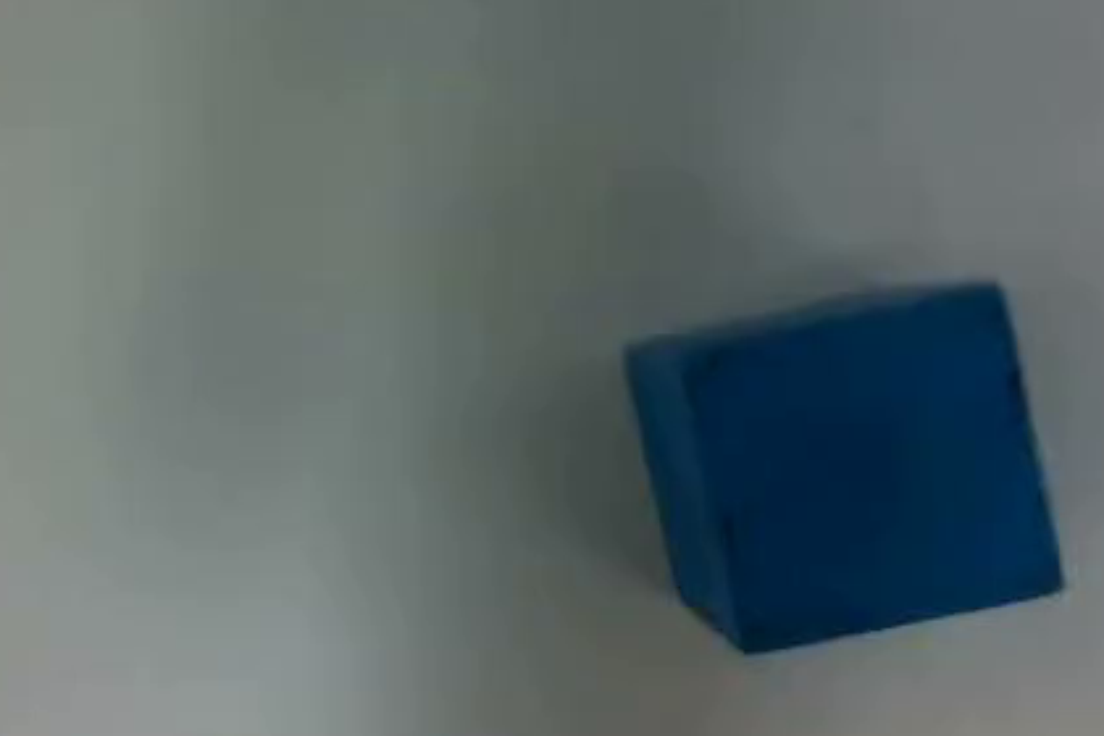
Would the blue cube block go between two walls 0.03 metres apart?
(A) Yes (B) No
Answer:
B
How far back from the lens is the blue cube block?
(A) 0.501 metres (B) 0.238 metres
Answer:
B
